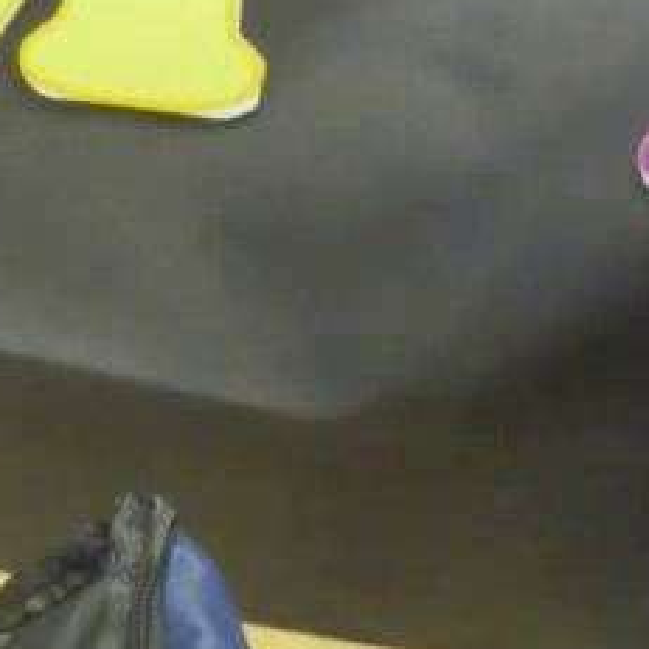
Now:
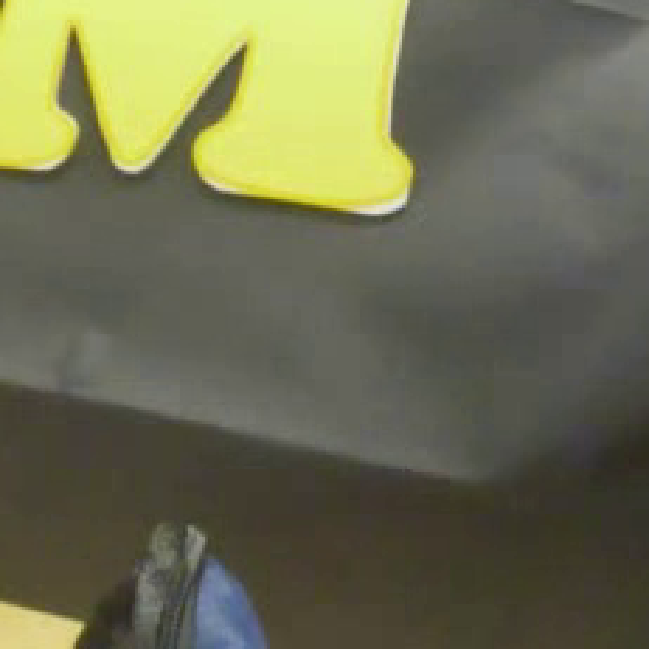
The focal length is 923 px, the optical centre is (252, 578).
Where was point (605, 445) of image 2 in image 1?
[481, 380]
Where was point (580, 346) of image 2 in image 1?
[453, 270]
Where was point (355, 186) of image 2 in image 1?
[199, 87]
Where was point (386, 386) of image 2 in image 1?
[232, 314]
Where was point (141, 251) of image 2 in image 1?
out of view
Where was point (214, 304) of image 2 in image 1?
[44, 226]
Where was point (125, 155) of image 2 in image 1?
out of view
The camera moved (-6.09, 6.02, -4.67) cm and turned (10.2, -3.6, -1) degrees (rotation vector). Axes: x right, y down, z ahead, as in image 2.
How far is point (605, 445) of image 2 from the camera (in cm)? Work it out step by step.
Match in image 1: (481, 380)
Lens distortion: too large to triangulate
Estimated depth ≈ 54.3 cm
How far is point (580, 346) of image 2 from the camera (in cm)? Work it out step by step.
Match in image 1: (453, 270)
Lens distortion: too large to triangulate
Estimated depth ≈ 52.7 cm
